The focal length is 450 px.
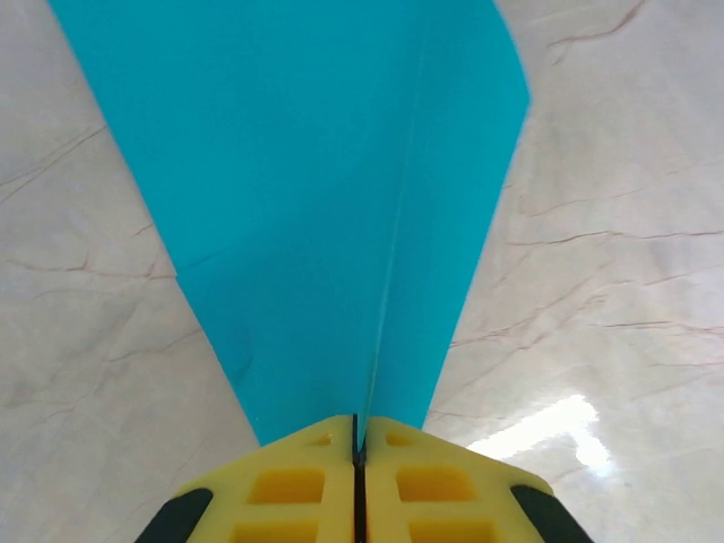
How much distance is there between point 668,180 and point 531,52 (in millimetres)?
49

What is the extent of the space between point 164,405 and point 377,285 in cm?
5.8

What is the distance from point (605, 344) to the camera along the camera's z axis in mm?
114

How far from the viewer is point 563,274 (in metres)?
0.113

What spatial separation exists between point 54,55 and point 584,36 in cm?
13.0

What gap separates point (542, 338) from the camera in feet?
0.369

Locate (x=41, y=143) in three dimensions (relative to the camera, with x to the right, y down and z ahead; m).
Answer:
(-0.073, -0.030, 0.102)

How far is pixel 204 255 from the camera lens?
104mm

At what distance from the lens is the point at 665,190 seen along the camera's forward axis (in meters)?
0.116

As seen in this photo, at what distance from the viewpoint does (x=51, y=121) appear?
0.102 meters

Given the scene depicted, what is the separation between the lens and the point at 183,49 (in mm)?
104

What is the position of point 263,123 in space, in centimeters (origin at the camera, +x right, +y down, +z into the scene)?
(-2.2, -3.6, 10.6)

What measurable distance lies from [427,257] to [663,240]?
0.210ft

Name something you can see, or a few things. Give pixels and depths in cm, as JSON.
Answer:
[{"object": "teal paper", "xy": [316, 170], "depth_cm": 10.7}]

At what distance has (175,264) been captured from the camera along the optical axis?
4.10 inches
